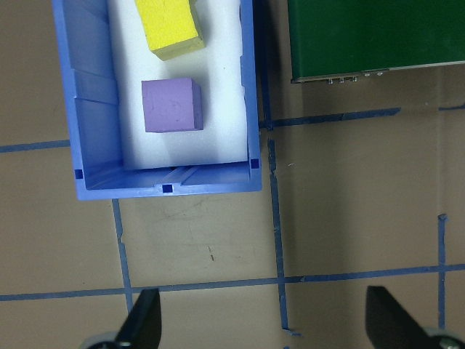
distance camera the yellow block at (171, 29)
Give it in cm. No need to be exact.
Roughly 38 cm.
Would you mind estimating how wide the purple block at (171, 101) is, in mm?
I'd put it at 72 mm.
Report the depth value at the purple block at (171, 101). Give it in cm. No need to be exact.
Maybe 39 cm.
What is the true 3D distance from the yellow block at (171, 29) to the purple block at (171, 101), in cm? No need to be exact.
Roughly 8 cm.
